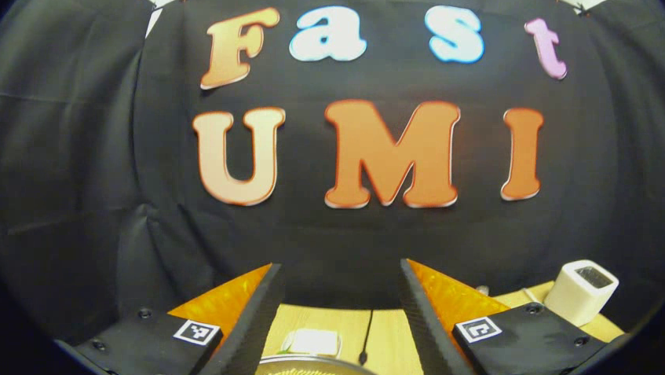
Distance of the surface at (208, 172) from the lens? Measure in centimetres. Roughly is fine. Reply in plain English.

The distance from the camera to the surface at (208, 172) is 57 centimetres.

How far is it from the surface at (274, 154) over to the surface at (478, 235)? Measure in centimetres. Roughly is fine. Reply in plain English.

The distance separating the surface at (274, 154) and the surface at (478, 235) is roughly 53 centimetres.

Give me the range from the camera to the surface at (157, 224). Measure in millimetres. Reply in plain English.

The surface at (157, 224) is at a depth of 672 millimetres.

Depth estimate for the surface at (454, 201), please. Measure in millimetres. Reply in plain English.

The camera sees the surface at (454, 201) at a depth of 513 millimetres.

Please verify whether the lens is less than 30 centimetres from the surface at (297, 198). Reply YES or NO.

NO.

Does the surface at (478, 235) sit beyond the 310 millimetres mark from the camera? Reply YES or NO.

YES.

